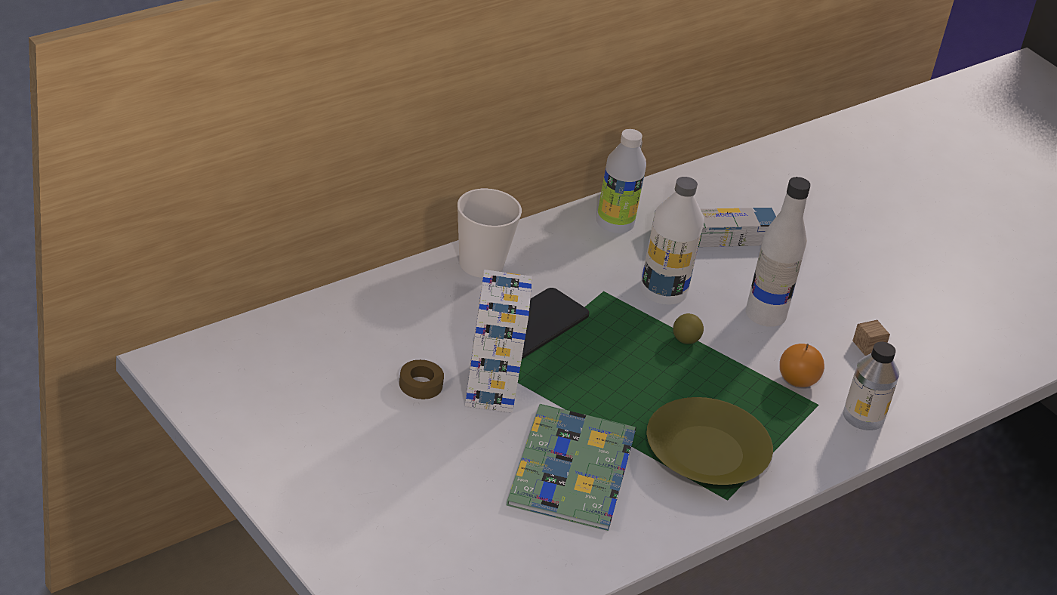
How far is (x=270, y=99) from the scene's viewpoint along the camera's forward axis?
2.821 metres

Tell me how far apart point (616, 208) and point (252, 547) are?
2.785ft

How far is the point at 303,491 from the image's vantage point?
8.163 ft

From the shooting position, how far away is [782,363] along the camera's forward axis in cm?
275.0

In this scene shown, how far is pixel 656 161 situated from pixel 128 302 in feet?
3.318

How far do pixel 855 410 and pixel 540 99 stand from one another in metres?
0.784

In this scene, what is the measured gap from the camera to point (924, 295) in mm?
2974

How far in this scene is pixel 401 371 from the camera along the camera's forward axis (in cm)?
265.9

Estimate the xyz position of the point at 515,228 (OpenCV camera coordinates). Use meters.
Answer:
(-0.019, -0.098, 2.832)

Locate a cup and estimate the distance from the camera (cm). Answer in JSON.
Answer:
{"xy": [485, 229], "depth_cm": 280.2}

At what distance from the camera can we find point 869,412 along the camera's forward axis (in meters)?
2.697

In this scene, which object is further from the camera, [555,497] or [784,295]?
[784,295]

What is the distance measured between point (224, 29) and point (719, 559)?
1.287 meters

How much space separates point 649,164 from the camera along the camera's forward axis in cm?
345.1

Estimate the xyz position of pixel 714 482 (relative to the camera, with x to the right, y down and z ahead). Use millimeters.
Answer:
(238, 237, 2562)

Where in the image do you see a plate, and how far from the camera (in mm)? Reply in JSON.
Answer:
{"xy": [710, 440], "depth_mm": 2653}

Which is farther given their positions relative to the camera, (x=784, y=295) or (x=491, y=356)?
(x=784, y=295)

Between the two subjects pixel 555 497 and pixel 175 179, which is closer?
pixel 555 497

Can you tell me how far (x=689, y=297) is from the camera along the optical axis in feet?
9.502
